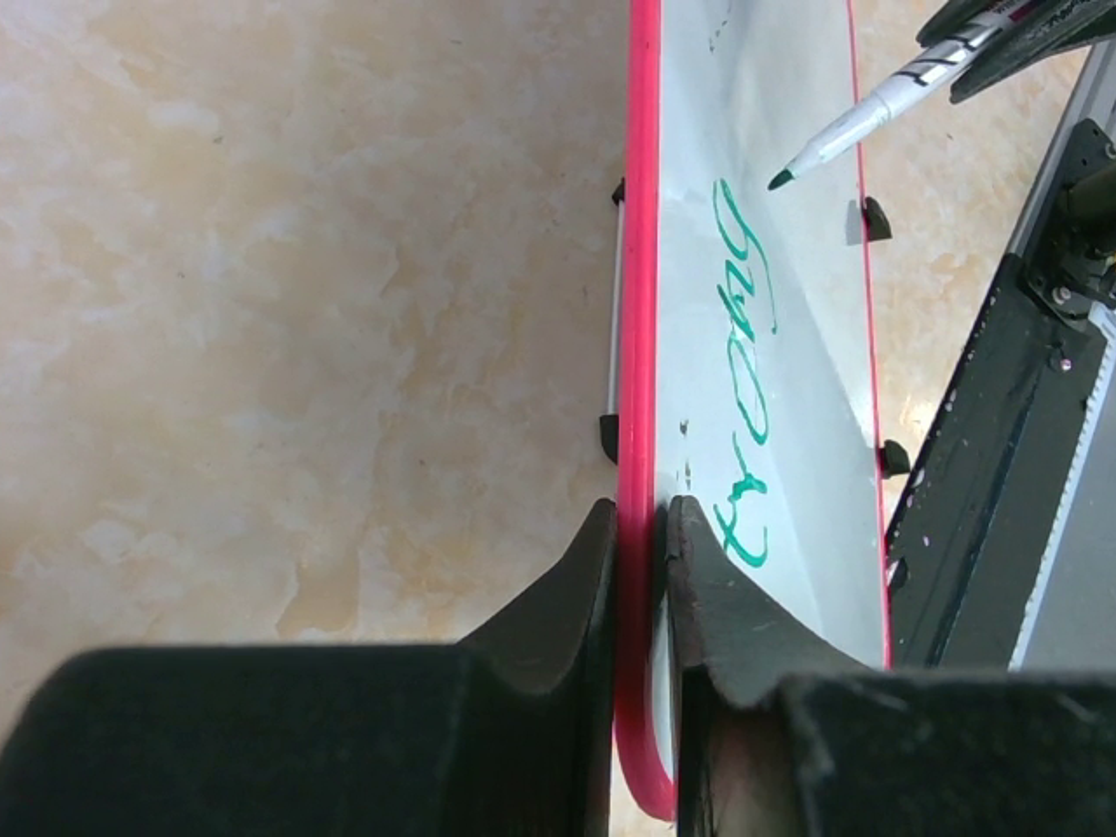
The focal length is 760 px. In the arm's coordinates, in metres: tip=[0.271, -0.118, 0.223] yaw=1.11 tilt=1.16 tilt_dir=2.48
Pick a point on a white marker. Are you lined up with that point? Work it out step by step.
White marker: at (939, 65)
Where the gripper would land if it went straight down: (454, 566)
Gap right in the picture ≈ 0.076 m
Gap up in the picture ≈ 0.118 m
Picture right, in the arm's axes = (cos(yaw), sin(yaw)) = (cos(1.11), sin(1.11)) = (0.445, 0.896)
Picture up, in the arm's axes = (-sin(yaw), cos(yaw)) = (-0.896, 0.445)
Move = gap right × picture right + gap up × picture up = 0.076 × (0.445, 0.896) + 0.118 × (-0.896, 0.445) = (-0.072, 0.121) m
Goal = tip + move = (0.271, -0.118) + (-0.072, 0.121) = (0.199, 0.003) m
Length of the move = √((-0.072)² + 0.121²) = 0.141 m
Lined up (within 0.02 m)? 0.141 ≥ 0.02, so no
